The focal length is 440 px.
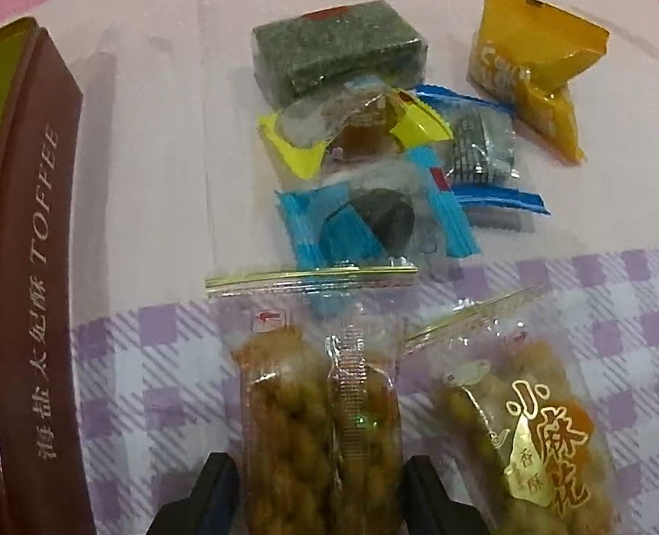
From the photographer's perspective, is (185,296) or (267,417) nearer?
(267,417)

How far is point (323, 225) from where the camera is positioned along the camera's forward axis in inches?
4.78

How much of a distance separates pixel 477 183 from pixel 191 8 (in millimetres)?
164

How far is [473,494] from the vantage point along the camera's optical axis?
0.10 metres

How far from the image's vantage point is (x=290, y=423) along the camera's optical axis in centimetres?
10.1

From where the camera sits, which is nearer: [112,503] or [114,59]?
[112,503]

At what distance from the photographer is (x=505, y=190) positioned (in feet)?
0.42

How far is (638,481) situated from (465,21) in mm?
203

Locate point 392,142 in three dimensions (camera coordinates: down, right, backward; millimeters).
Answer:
(-41, 20, -137)

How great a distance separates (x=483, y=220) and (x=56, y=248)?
0.14m

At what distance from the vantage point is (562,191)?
144mm

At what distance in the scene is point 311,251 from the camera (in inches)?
4.75

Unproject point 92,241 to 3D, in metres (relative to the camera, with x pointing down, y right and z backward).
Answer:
(-0.011, -0.079, -0.134)

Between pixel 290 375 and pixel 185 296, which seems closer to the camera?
pixel 290 375

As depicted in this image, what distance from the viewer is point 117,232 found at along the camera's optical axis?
135 mm

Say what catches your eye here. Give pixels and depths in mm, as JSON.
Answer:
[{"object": "yellow pack", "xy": [531, 66], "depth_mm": 133}]

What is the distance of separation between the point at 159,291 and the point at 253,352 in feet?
0.13

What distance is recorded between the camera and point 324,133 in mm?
132
